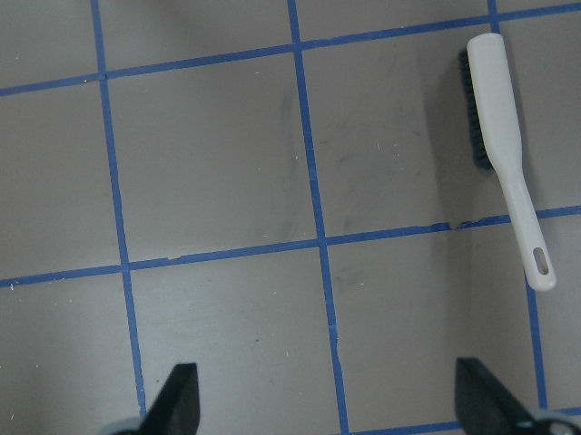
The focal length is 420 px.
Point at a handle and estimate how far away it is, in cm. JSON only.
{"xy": [539, 271], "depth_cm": 41.7}
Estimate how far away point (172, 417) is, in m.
0.115
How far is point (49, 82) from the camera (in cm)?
52.0
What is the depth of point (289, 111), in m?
0.508
